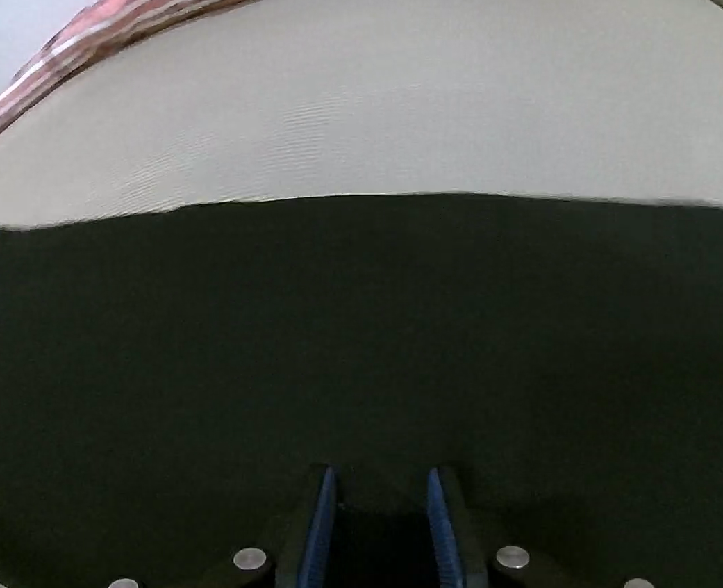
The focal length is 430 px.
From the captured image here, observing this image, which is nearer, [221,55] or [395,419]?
[395,419]

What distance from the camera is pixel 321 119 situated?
218 mm

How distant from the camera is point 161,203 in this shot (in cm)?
21.7

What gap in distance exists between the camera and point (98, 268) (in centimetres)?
20.0

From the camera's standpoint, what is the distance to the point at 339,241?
0.168 m

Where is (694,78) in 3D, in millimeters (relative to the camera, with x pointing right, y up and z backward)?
(211, 156, -191)

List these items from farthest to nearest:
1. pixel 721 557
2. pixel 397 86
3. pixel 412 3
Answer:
pixel 412 3
pixel 397 86
pixel 721 557

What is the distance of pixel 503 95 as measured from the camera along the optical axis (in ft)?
0.658

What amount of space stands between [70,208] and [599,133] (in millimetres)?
328

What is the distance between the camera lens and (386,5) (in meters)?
0.285

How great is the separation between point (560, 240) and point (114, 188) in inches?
10.16

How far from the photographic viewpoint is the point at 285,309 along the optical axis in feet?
0.516

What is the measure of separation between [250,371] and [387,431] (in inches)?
2.15

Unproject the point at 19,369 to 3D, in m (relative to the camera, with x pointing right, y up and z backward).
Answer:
(-0.197, -0.032, -0.184)

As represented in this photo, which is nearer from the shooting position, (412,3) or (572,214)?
(572,214)

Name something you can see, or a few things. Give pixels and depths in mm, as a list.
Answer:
- folded legs (385, 327): 144 mm

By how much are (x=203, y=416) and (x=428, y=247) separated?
0.338 feet

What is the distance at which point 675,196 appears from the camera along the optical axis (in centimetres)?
14.9
